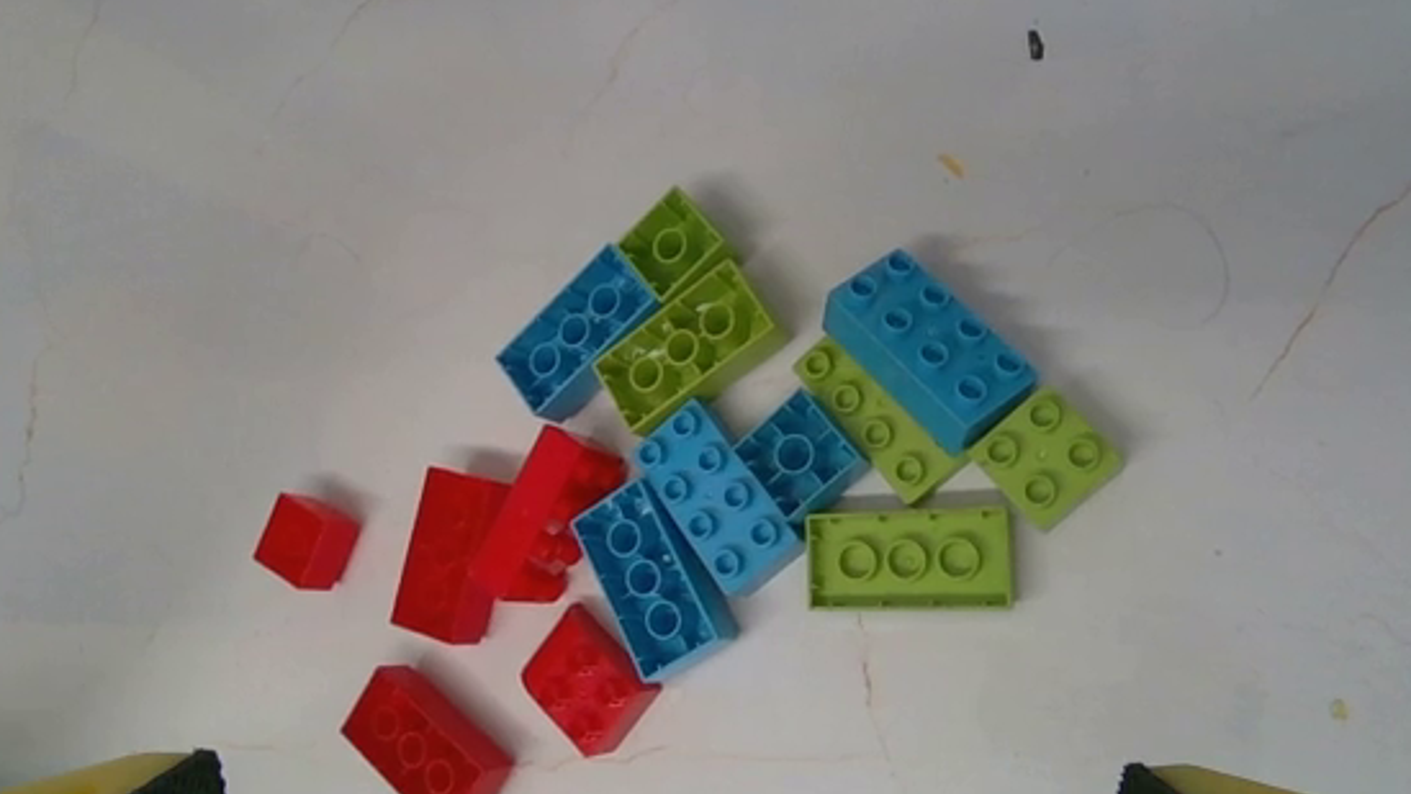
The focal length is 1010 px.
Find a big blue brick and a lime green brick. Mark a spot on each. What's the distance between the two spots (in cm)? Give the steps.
Big blue brick: pixel (898, 319), depth ≈ 31.5 cm
Lime green brick: pixel (1047, 458), depth ≈ 29.8 cm
Difference across the image ≈ 5.9 cm
Depth difference = 31.5 - 29.8 = 1.7 cm
Straight-line distance = sqrt(difference across the image^2 + depth difference^2) = sqrt(5.9^2 + 1.7^2) = 6.1 cm
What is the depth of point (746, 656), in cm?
34.9
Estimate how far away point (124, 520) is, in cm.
50.5
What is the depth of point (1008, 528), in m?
0.31
